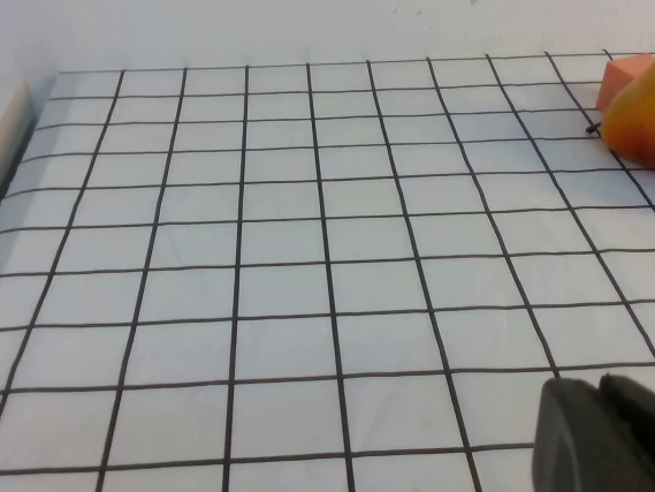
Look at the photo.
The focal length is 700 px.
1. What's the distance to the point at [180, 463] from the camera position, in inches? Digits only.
12.5
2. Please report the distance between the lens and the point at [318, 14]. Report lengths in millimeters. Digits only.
613
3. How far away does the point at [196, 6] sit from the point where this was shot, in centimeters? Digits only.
59.7
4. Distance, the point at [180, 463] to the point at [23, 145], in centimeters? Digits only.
36.4
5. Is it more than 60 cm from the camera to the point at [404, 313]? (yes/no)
no
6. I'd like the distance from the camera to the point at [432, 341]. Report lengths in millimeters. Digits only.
378
